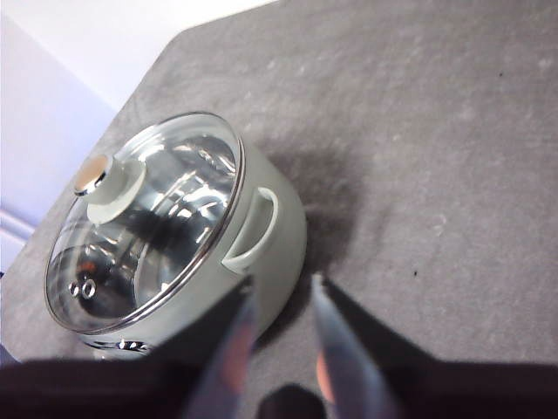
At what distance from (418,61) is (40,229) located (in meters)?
0.772

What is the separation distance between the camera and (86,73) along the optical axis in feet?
4.024

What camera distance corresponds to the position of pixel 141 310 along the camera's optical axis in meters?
0.301

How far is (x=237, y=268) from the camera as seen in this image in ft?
1.020

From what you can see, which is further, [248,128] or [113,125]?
[113,125]

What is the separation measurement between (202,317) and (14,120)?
1.354 metres

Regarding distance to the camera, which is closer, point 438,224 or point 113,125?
point 438,224

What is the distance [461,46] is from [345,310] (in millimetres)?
466

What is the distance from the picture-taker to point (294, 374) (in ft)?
1.176

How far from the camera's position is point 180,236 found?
1.577ft

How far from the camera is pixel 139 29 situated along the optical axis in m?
1.034

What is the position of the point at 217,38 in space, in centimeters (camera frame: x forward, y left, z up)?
(86.2, 15.0, 37.0)

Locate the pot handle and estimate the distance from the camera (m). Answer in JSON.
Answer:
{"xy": [253, 229], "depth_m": 0.322}

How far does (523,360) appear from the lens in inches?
10.87

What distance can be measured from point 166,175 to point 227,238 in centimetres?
17.8

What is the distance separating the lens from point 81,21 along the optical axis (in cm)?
105.5

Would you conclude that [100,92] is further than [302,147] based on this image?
Yes

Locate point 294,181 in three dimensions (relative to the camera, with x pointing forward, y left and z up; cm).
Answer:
(49.1, -1.0, 3.4)
